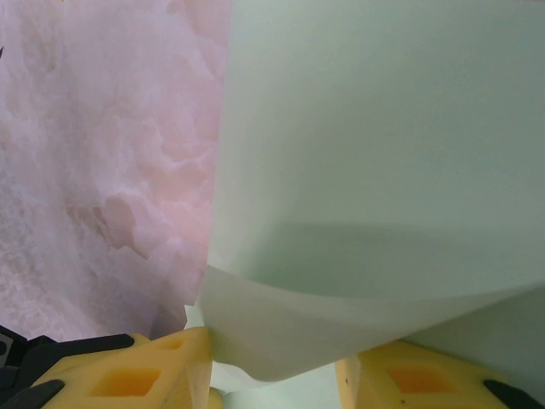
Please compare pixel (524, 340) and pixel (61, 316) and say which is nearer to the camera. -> Pixel (524, 340) is the nearer one.
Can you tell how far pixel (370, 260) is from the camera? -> It's 78 millimeters away.
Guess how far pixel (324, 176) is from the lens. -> Maybe 80 millimeters.
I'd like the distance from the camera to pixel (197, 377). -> 79 millimeters or so.
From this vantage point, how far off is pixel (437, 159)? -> Estimated at 64 millimeters.
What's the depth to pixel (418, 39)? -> 61 millimeters from the camera.
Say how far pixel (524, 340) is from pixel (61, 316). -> 289 millimeters
